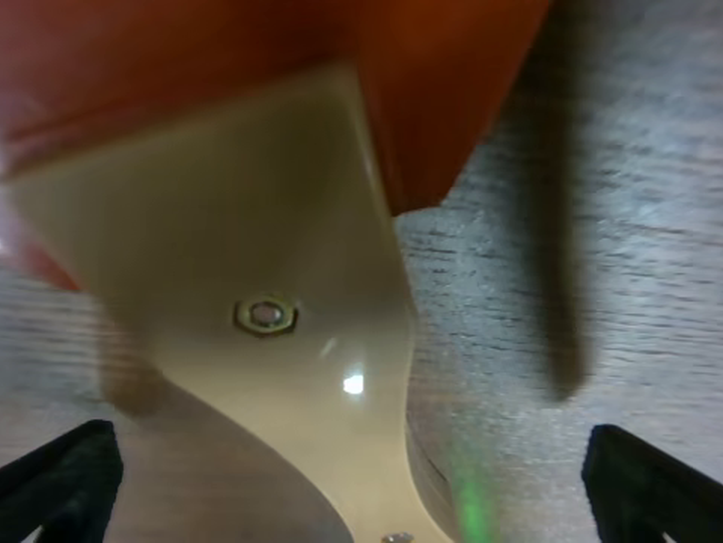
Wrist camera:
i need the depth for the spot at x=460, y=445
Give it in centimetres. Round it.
Maybe 11 centimetres.
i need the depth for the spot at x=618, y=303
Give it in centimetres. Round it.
That's 8 centimetres.
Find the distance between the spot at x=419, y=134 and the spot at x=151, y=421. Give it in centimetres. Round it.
I get 8 centimetres.
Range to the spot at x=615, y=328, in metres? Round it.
Around 0.09 metres.
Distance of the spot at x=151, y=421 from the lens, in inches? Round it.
4 inches.
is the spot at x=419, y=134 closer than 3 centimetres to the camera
no
